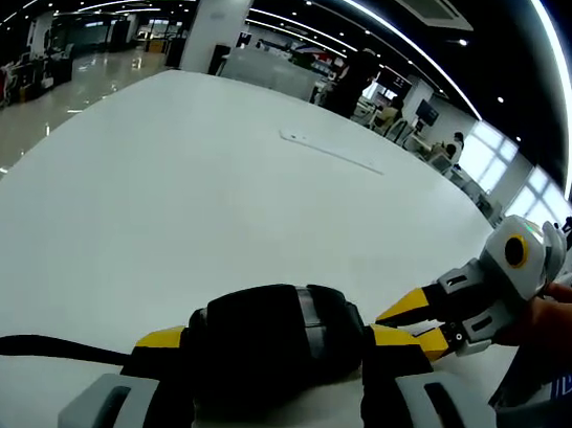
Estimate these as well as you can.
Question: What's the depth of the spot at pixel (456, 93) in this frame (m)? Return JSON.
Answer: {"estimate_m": 3.969}

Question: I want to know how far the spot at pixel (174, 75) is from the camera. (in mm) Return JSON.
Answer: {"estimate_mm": 620}

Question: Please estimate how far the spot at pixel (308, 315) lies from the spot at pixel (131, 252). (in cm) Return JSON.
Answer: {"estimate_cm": 15.6}

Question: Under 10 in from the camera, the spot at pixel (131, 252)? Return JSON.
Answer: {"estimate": true}

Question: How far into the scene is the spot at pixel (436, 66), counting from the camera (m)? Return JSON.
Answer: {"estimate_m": 3.336}

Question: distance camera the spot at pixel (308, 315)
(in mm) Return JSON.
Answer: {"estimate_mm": 76}

